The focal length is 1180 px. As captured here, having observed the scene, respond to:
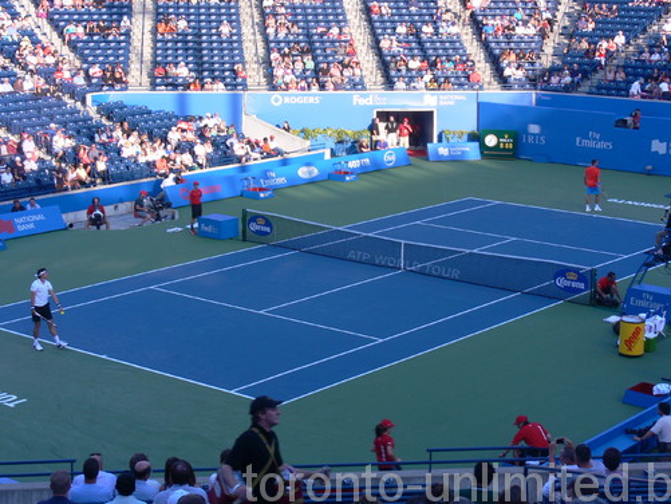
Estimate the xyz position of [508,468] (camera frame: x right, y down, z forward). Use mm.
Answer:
(2010, 2516, 13791)

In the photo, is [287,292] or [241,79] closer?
[287,292]

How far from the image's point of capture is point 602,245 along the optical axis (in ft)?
99.7

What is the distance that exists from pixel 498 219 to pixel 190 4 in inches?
776

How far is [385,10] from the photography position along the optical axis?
48.8 metres

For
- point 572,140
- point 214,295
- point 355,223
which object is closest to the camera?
point 214,295

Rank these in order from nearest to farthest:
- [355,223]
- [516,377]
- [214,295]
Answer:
[516,377] < [214,295] < [355,223]

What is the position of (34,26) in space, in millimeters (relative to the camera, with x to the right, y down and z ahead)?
(-11337, -8489, 44350)

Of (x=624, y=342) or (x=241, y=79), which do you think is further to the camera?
(x=241, y=79)

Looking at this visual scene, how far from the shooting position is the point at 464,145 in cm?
4390

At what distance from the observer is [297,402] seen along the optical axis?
19.3m

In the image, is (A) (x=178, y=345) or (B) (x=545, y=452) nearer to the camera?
(B) (x=545, y=452)

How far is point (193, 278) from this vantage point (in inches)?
1066

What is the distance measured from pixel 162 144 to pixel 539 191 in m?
12.3

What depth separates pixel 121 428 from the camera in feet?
59.9

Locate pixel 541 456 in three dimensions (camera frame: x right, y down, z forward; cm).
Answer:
(263, 260, 1512)

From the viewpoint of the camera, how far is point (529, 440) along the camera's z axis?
15.2m

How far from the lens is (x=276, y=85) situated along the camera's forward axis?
4431 cm

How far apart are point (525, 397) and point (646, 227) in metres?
14.5

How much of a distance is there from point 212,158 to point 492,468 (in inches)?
1055

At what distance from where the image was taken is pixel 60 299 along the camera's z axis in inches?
999

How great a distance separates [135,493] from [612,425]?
30.4 feet

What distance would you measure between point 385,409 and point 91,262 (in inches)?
474
